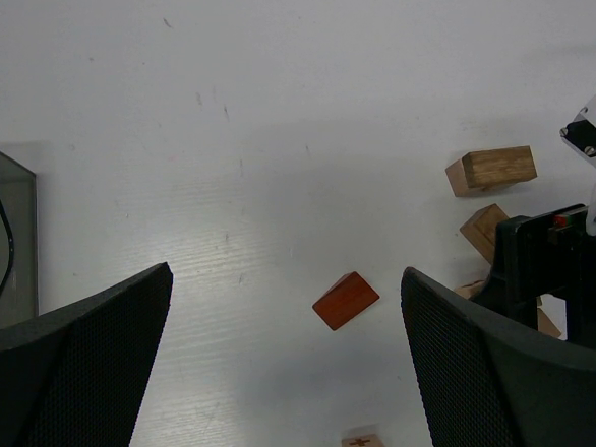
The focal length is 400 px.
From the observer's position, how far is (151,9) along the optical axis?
0.390 m

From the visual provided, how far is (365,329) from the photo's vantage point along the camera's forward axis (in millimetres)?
353

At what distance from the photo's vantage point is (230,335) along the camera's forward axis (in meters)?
0.342

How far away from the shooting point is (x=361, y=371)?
346 millimetres

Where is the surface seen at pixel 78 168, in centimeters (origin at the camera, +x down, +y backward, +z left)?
(-5.0, -35.6, 19.7)

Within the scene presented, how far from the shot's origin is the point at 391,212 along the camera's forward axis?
37.5cm

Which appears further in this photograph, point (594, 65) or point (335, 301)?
point (594, 65)

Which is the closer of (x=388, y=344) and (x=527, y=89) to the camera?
(x=388, y=344)

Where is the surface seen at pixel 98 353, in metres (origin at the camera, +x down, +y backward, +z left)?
(0.031, -0.096, 0.048)

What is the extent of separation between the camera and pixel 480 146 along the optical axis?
0.396m

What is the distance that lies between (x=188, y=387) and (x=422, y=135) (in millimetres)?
317

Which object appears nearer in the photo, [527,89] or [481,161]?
[481,161]

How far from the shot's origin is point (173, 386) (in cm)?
33.1

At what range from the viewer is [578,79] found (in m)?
0.421

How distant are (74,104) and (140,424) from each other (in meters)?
0.290

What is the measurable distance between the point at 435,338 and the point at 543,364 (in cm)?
4.8

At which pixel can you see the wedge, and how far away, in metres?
(346, 300), 0.334 metres

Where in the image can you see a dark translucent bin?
[4, 232]

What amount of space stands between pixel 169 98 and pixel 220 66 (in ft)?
0.191
